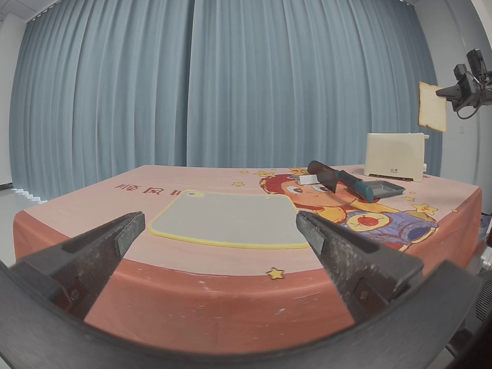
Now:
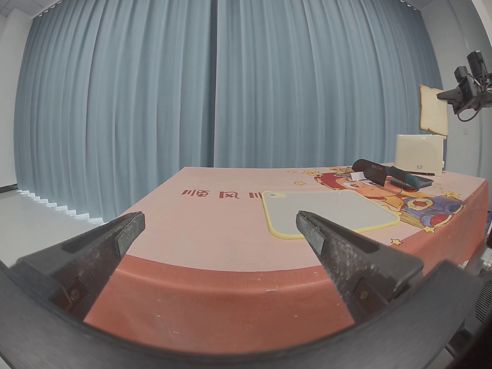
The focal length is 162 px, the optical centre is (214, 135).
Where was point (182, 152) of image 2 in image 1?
[158, 151]
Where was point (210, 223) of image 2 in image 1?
[111, 210]
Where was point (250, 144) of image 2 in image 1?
[224, 143]
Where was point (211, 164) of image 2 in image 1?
[184, 163]
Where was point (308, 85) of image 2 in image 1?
[285, 84]
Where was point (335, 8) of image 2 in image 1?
[318, 4]
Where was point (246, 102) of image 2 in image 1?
[219, 102]
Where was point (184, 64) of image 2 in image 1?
[161, 65]
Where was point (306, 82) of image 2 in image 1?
[283, 80]
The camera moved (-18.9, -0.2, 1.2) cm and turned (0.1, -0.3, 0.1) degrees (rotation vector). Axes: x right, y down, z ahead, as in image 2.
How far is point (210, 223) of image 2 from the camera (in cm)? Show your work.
Same point in image 1: (111, 210)
Lens distortion: too large to triangulate
Depth: about 25.0 cm
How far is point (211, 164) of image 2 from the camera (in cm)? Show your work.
Same point in image 1: (184, 163)
Lens distortion: small
With the camera's turn undone = (184, 163) rotated by (-0.1, 0.3, -0.1) degrees = (185, 163)
Disparity in x = 185 - 211 = -26 px
Pixels from centre = 185 - 214 = -29 px
Depth = (focal length * move right - pixels from centre * move ahead) / disparity = (162 * (-18.9) - (-29) * 1.2) / (-26) = (-3061.8 - (-34.8)) / (-26) = -3027 / (-26) = 116.4 cm
